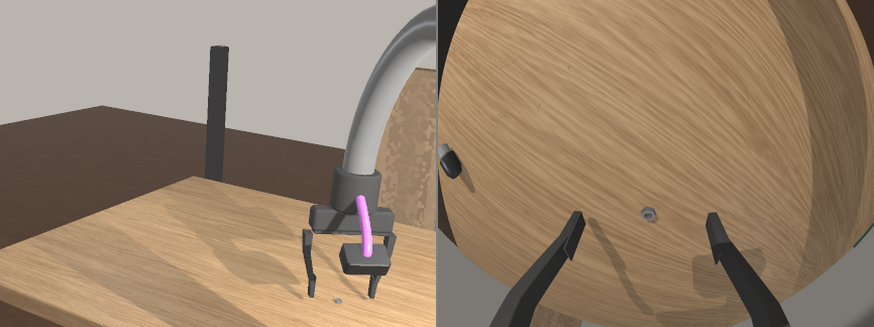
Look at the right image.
how far away is the plug at (x=452, y=161) from the camera in this shot
Reply in plain English.
In this image, the depth of the plug at (x=452, y=161) is roughly 3.8 inches.
Compute the depth of the nut at (x=647, y=215) in camera coordinates. Reply in plain English.
The estimated depth of the nut at (x=647, y=215) from the camera is 5.4 inches.
Depth estimate for the spot at (x=755, y=173), please. Reply in plain English.
The spot at (x=755, y=173) has a depth from the camera of 4.9 inches.
Estimate the distance that separates the plug at (x=452, y=161) and the nut at (x=647, y=215). Reply in plain English.
The distance from the plug at (x=452, y=161) to the nut at (x=647, y=215) is 7.8 inches.
how far between the spot at (x=755, y=173) and the spot at (x=774, y=283)
Reply in plain English.
The spot at (x=774, y=283) lies at a distance from the spot at (x=755, y=173) of about 11.3 inches.
Which is further into the scene, the spot at (x=628, y=253) or the spot at (x=774, y=283)? Reply in plain English.
Checking the spot at (x=628, y=253) against the spot at (x=774, y=283), the farther from the camera turns out to be the spot at (x=774, y=283).
